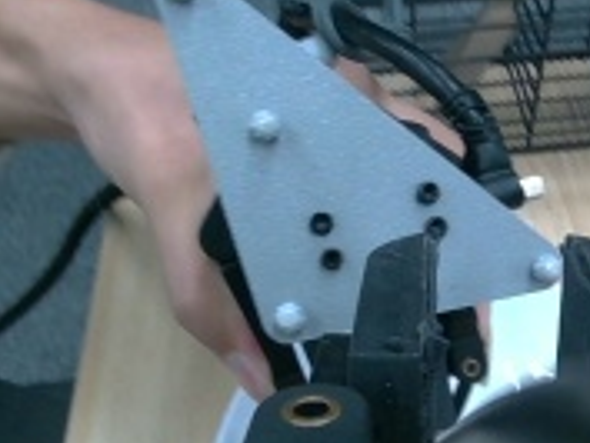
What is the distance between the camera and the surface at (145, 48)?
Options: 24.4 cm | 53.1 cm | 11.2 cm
24.4 cm
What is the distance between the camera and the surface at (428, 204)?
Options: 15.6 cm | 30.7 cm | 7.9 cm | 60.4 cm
15.6 cm
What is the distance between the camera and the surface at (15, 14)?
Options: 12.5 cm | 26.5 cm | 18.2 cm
26.5 cm
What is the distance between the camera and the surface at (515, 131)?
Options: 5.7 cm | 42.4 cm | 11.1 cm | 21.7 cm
42.4 cm
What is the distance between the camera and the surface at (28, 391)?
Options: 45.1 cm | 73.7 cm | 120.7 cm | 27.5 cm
45.1 cm
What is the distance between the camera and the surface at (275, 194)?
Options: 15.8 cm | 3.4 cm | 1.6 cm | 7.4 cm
15.8 cm
